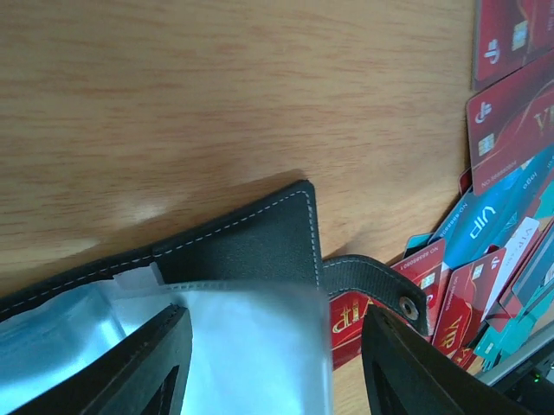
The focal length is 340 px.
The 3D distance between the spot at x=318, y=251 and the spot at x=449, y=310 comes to 0.14 m.
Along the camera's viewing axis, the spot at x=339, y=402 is 0.20 m out.
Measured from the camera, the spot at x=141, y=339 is 0.07 m away.
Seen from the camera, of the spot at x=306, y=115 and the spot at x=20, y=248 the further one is the spot at x=306, y=115.
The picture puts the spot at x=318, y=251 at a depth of 0.13 m.
